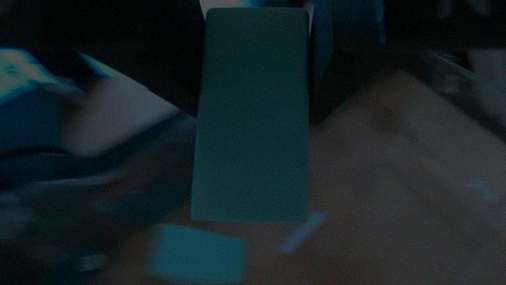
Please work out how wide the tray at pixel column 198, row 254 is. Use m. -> 0.036 m
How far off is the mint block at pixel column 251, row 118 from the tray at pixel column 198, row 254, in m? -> 0.155 m
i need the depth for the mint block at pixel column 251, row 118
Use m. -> 0.076 m
